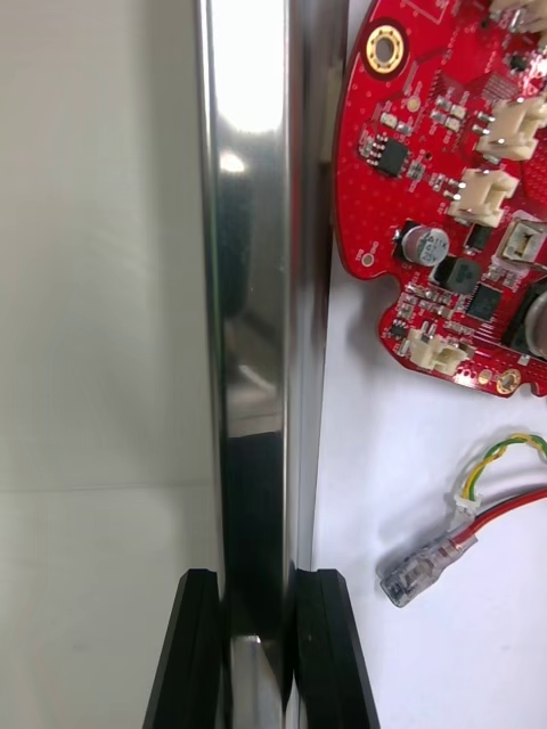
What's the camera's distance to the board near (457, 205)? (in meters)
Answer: I'd say 0.088 m.
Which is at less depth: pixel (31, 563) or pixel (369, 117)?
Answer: Pixel (369, 117) is in front.
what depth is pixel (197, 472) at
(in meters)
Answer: Its depth is about 0.111 m.
